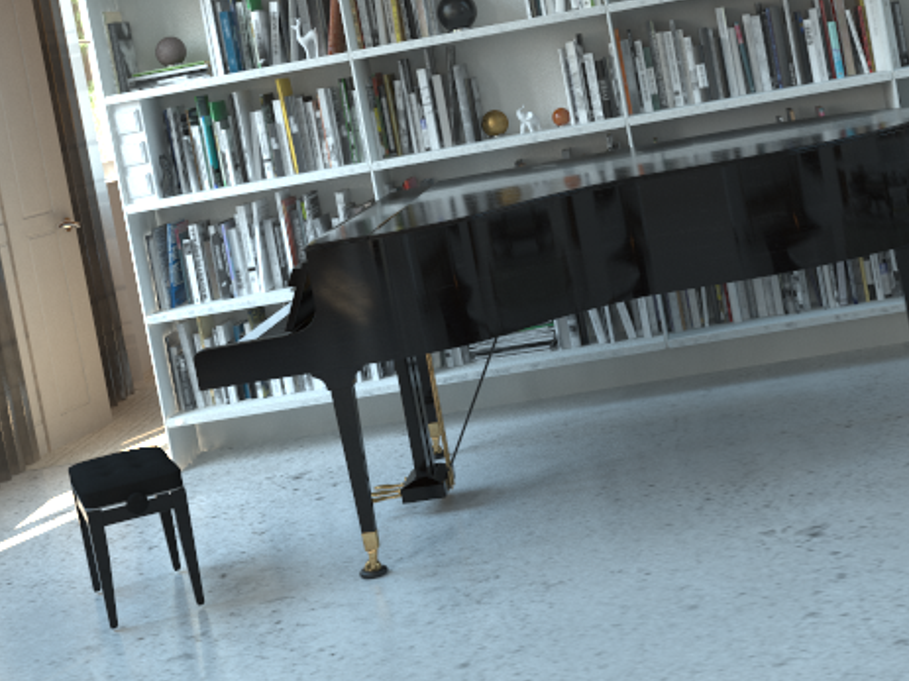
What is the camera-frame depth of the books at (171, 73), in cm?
591.3
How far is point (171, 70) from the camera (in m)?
5.913
